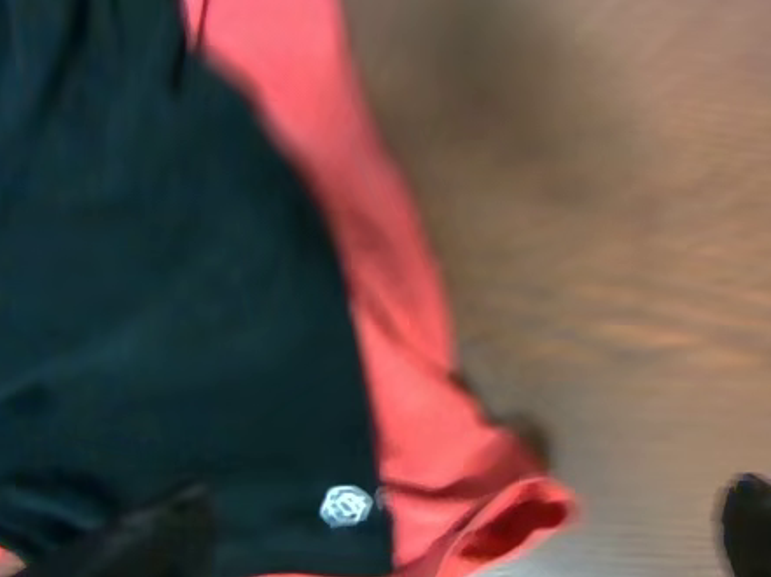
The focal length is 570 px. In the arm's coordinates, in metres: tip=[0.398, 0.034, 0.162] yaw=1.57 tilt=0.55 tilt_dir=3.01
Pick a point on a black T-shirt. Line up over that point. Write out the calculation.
Black T-shirt: pixel (131, 350)
Where the gripper would land: (436, 410)
Gap right in the image ≈ -0.134 m
Gap up in the image ≈ 0.024 m
Image right, in the arm's axes = (cos(yaw), sin(yaw)) = (cos(1.57), sin(1.57)) = (0.001, 1.000)
Image up, in the arm's axes = (-sin(yaw), cos(yaw)) = (-1.000, 0.001)
Move = gap right * image right + gap up * image up = -0.134 * (0.001, 1.000) + 0.024 * (-1.000, 0.001) = (-0.024, -0.134) m
New position = tip + move = (0.398, 0.034) + (-0.024, -0.134) = (0.374, -0.100) m
Length of the move = sqrt((-0.024)^2 + (-0.134)^2) = 0.136 m
Lined up to begin with (within 0.02 m)? 0.136 >= 0.02, so no
